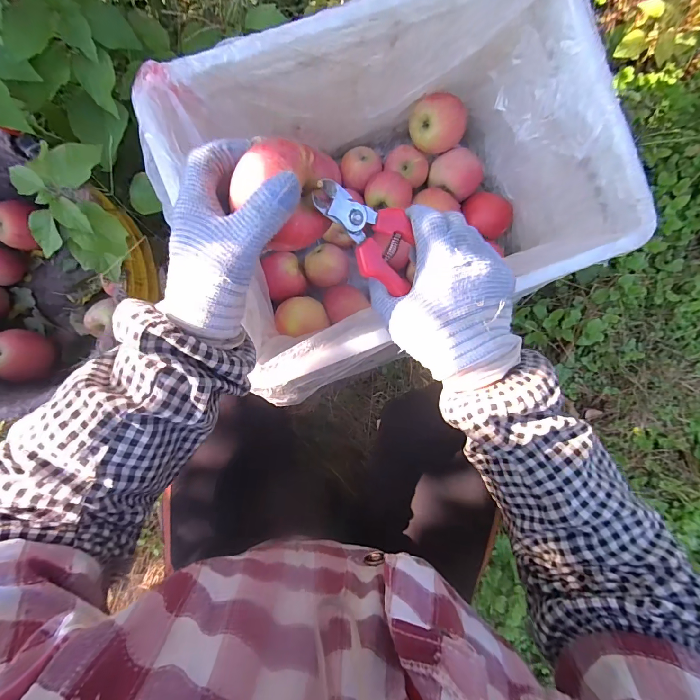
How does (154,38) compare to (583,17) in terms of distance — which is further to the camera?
(154,38)

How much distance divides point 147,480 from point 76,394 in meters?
0.08

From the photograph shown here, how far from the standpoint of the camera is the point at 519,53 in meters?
0.45

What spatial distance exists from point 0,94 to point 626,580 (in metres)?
0.74

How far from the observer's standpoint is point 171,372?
0.23 m

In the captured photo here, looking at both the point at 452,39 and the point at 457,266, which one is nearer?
the point at 457,266

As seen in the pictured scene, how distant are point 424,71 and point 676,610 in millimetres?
598

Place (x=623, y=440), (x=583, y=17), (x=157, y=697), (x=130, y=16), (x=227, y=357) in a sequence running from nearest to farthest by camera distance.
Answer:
1. (x=157, y=697)
2. (x=227, y=357)
3. (x=583, y=17)
4. (x=130, y=16)
5. (x=623, y=440)

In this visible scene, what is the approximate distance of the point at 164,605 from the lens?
18.0 cm

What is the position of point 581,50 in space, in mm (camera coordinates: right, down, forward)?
(256, -331, 395)

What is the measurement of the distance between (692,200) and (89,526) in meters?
0.91

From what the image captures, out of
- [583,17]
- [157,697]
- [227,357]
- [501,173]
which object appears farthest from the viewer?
[501,173]

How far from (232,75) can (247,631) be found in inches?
19.27

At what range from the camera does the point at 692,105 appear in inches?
23.72

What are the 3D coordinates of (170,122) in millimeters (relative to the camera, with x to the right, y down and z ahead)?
(-187, -237, 373)

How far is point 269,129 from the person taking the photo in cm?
49.4

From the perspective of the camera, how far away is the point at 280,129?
503mm

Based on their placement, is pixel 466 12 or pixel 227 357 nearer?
pixel 227 357

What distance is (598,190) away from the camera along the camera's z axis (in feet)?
1.42

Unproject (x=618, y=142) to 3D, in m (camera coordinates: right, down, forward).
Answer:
(0.297, -0.229, 0.396)

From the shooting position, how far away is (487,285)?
25.5 cm

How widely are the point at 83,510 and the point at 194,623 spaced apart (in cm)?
12.1

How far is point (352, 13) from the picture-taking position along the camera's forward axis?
1.260 feet
